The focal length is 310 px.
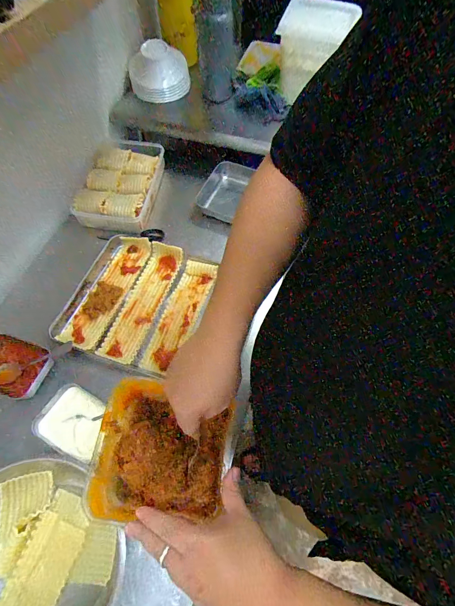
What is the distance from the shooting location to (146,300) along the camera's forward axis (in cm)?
71.0

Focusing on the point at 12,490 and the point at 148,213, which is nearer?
the point at 12,490

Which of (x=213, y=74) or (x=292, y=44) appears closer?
(x=292, y=44)

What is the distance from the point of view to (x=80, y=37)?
0.615 metres

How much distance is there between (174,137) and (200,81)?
15.3cm

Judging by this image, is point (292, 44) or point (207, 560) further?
point (292, 44)

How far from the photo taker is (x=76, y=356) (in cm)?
62.5

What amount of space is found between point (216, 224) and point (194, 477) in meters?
0.602

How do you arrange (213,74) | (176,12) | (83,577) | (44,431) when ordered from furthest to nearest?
(213,74) → (176,12) → (44,431) → (83,577)

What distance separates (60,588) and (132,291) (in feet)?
1.697

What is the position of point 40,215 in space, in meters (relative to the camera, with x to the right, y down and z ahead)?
(-0.434, -0.204, 0.732)

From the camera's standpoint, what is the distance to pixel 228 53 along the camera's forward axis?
33.82 inches

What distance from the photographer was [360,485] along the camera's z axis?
356mm

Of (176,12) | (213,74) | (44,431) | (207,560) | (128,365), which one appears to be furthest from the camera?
(213,74)

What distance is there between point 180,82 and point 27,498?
1015 mm

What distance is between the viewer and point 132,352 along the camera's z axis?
0.653 metres

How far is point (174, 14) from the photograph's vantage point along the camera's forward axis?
2.422 feet

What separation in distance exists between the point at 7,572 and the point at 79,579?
102mm

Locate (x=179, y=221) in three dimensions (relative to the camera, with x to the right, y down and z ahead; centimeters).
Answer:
(-12.6, -21.3, 82.1)

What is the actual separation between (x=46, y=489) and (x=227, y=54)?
3.548 ft

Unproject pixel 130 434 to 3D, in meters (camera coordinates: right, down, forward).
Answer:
(-0.141, 0.191, 0.457)

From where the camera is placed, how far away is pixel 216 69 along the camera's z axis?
0.862m

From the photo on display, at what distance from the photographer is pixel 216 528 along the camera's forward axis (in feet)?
1.086
